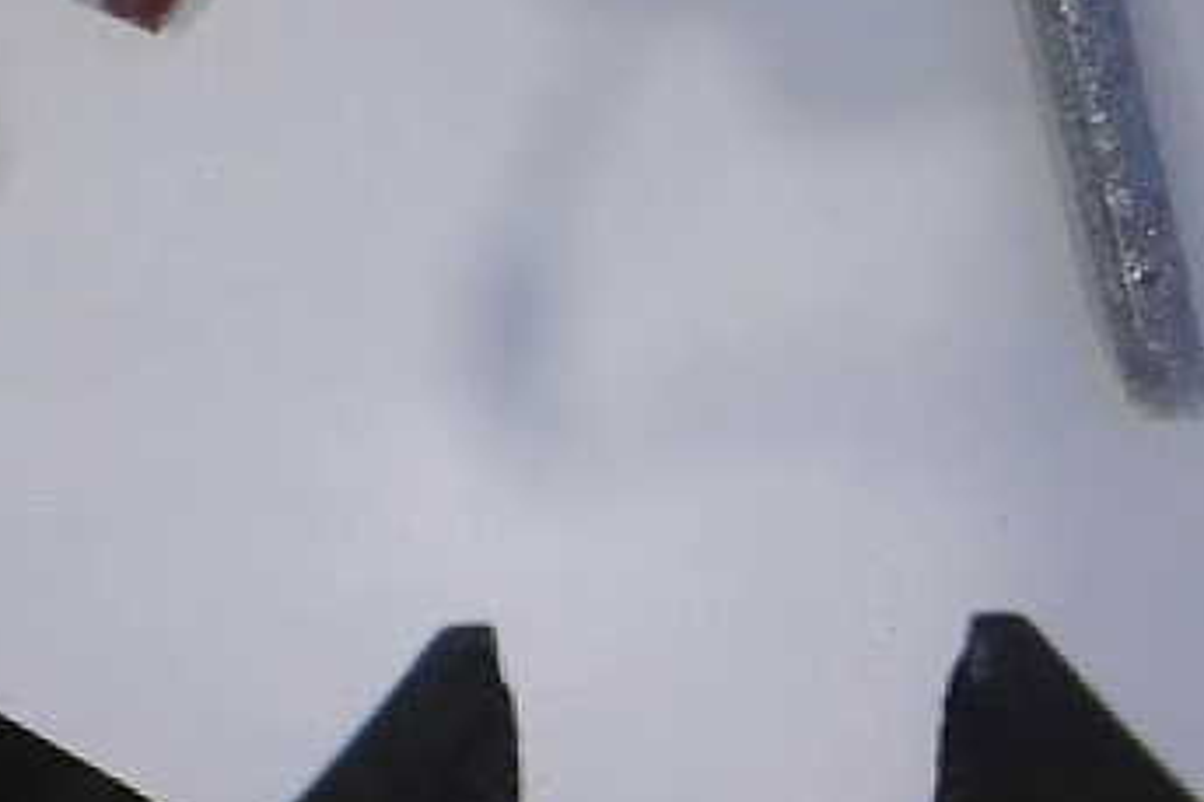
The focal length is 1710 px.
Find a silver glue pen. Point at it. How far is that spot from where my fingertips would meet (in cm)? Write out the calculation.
Where the fingertips would meet: at (719, 667), depth ≈ 12.1 cm
Silver glue pen: at (1079, 8), depth ≈ 27.4 cm
Forward = object depth − fingertip depth = 27.4 − 12.1 = 15.3 cm
Right of the fingertips ≈ 5.6 cm
Down from the fingertips ≈ -7.3 cm
Straight-line distance = √(forward² + right² + down²) = √(15.3² + 5.6² + (-7.3)²) = 17.9 cm
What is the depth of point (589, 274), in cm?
29.3
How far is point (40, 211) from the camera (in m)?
0.293
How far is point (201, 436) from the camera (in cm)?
29.8
